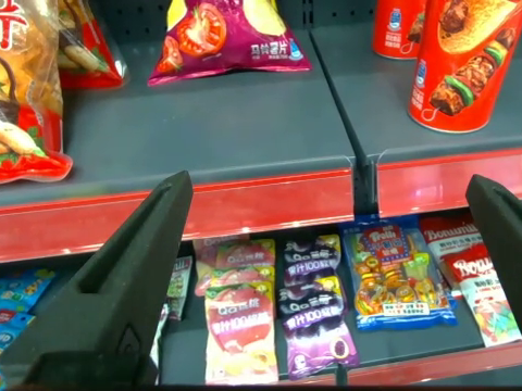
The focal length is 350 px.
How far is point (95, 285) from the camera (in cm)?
8.0
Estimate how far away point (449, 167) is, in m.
0.25
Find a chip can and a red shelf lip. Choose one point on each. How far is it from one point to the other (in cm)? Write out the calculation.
Chip can: pixel (473, 27), depth ≈ 23.2 cm
Red shelf lip: pixel (62, 227), depth ≈ 24.9 cm
Offset across the image ≈ 31.3 cm
Depth offset = 24.9 − 23.2 = 1.7 cm
Distance = √(offset across the image² + depth offset²) = √(31.3² + 1.7²) = 31.3 cm
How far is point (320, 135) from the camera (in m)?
0.28
